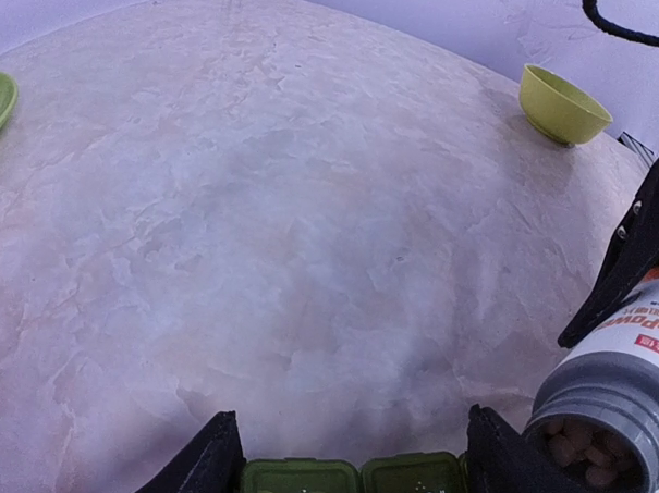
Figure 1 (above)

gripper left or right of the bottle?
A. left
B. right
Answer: A
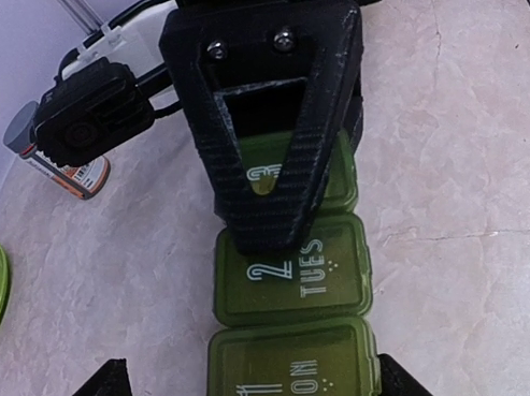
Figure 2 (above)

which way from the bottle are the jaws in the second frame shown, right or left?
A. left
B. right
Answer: B
